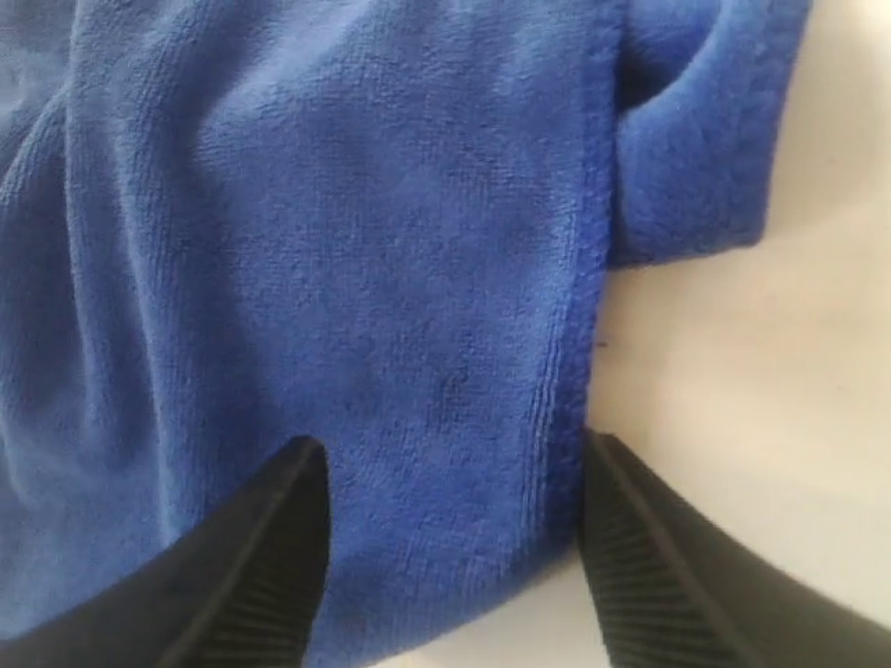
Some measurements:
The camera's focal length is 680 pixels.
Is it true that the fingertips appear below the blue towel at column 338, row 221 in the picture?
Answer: Yes.
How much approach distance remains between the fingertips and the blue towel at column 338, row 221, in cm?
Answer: 2.7 cm.
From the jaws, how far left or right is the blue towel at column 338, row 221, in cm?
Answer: 2.2 cm left.
